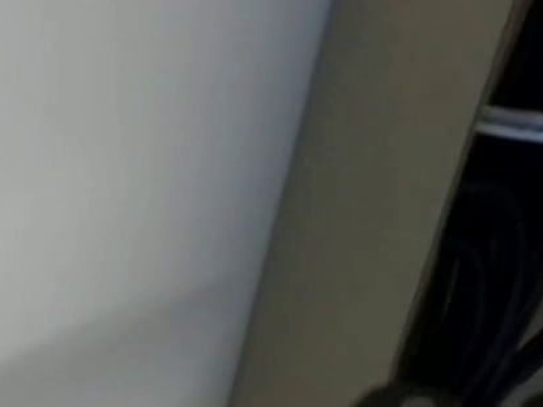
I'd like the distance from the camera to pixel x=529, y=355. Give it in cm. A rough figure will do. 28 centimetres
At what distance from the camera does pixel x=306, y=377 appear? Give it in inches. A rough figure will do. 9 inches
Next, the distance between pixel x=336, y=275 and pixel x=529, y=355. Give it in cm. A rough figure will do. 10 centimetres
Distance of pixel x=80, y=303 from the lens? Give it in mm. 182 millimetres
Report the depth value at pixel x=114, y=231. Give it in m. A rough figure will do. 0.18 metres
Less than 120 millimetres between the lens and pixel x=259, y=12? no
